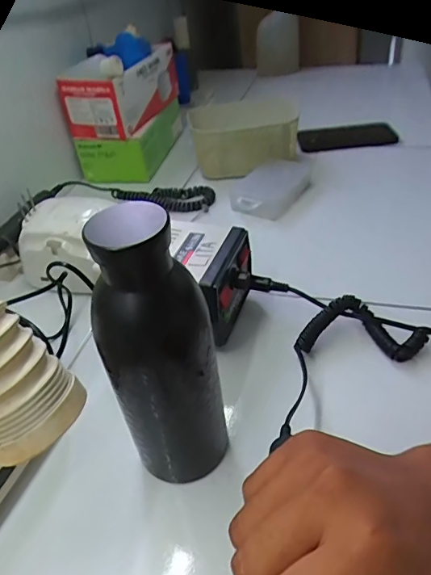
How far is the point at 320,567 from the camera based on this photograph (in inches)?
6.65

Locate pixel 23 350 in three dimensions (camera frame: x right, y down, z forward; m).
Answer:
(-0.106, 0.035, 0.252)

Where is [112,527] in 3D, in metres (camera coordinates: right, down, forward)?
(-0.073, 0.171, 0.325)

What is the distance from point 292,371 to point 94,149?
1.657 ft

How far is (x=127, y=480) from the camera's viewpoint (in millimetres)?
343

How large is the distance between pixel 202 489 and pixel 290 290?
0.206 m

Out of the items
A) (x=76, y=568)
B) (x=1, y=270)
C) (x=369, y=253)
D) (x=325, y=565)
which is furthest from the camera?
(x=369, y=253)

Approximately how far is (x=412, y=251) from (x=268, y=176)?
74.4cm

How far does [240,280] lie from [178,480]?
18.2 centimetres

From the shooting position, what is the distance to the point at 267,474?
22.6 centimetres

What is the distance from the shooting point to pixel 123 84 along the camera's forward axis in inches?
26.54

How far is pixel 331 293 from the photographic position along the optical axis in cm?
138.3

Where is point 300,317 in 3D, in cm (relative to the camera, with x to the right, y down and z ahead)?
(8.6, 3.1, 46.0)

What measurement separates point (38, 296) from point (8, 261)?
160mm

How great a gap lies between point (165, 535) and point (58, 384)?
0.145 meters

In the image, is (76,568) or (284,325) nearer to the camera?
(76,568)

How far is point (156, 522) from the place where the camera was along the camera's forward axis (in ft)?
1.080

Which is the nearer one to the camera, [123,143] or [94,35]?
[123,143]

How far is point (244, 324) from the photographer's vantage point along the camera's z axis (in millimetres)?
474

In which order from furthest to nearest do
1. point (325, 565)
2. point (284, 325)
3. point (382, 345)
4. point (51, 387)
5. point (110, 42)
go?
1. point (110, 42)
2. point (284, 325)
3. point (382, 345)
4. point (51, 387)
5. point (325, 565)

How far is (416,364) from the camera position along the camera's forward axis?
41.5 centimetres

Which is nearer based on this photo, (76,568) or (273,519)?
(273,519)

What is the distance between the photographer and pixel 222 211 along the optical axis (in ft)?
2.156
